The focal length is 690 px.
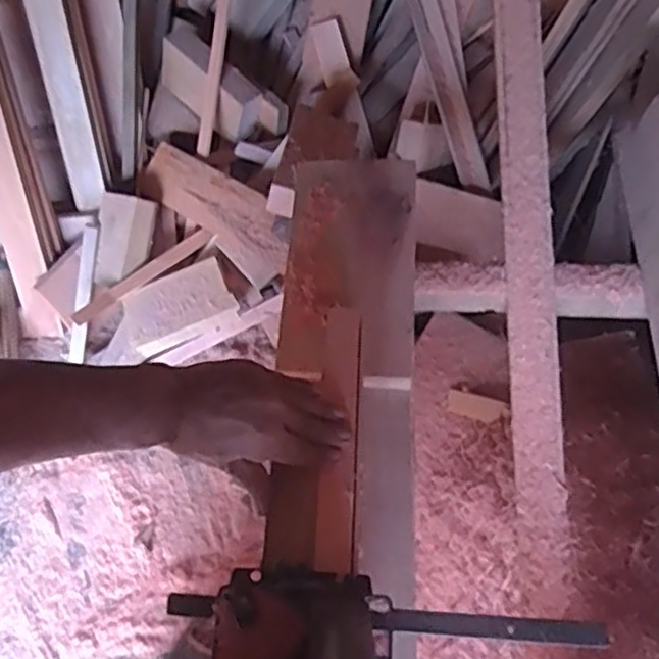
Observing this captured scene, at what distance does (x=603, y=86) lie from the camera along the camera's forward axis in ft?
3.655

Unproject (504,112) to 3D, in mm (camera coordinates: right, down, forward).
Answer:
(216, -270, 900)

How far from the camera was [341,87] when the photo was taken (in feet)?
4.642

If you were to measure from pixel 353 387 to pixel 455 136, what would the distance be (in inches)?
32.94

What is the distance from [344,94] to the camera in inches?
55.59

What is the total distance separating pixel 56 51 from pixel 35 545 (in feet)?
3.091

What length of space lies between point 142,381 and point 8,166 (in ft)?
3.369

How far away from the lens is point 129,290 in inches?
52.66

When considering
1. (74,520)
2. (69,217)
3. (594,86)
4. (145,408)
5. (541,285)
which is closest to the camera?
(145,408)

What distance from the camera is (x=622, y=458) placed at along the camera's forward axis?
3.476 feet

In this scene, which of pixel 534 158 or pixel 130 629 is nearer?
pixel 534 158

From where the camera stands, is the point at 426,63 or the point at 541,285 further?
the point at 426,63

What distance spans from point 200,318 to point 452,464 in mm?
536

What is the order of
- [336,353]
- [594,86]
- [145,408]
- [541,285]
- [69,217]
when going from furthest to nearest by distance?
[69,217] > [594,86] > [541,285] > [336,353] > [145,408]

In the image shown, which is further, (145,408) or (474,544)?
(474,544)

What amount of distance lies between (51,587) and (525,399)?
36.19 inches

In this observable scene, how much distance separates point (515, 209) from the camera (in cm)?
88.0

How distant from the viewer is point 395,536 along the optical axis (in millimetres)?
652

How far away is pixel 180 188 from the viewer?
1.370 m

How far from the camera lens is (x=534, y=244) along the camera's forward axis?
875 mm

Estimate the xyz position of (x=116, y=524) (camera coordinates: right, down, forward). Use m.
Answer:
(-0.405, 0.372, 1.277)

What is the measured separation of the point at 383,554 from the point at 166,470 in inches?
30.85

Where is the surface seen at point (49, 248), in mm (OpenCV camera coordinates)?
(-574, -165, 1383)
